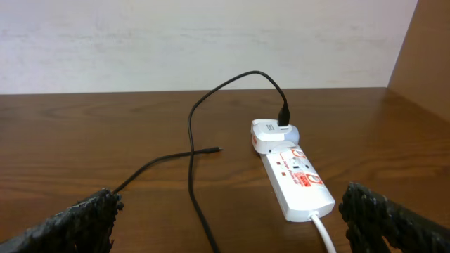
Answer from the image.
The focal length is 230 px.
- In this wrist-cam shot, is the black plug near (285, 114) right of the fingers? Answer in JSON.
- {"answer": true}
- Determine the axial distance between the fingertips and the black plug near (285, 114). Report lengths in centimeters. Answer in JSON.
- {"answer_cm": 25.7}
